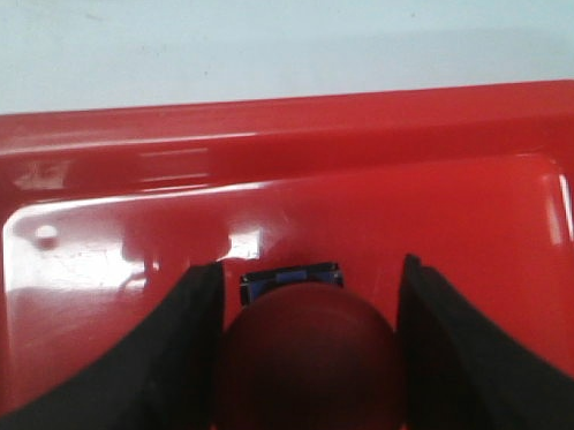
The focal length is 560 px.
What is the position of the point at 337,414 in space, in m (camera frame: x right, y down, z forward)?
(0.009, 0.036, 0.104)

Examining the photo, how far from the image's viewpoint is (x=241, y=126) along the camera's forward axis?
0.615 ft

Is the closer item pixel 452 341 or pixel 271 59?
pixel 452 341

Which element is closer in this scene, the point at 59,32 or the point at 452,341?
the point at 452,341

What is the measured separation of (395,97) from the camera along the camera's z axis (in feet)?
0.642

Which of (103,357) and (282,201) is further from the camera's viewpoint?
(282,201)

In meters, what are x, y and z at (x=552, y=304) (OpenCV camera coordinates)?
(0.110, 0.037, 0.234)

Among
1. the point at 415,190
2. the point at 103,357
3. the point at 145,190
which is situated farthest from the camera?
the point at 415,190

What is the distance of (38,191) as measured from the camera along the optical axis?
0.647 feet

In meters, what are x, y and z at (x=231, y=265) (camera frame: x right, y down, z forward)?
(-0.021, 0.019, 0.213)

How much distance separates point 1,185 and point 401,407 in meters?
0.144

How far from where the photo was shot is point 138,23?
8.45 inches

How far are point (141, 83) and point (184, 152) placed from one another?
0.140 ft

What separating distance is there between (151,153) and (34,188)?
0.043m

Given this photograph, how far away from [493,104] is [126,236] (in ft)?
0.466

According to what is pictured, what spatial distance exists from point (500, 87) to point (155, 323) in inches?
6.34

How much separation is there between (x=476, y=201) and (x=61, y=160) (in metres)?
0.161

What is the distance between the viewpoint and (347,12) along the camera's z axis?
0.749ft

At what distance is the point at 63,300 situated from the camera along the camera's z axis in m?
0.203

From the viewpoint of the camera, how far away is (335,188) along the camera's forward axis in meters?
0.221

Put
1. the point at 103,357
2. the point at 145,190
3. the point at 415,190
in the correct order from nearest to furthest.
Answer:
the point at 103,357
the point at 145,190
the point at 415,190

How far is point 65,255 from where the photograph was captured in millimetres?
204

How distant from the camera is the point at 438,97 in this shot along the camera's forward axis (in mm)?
199
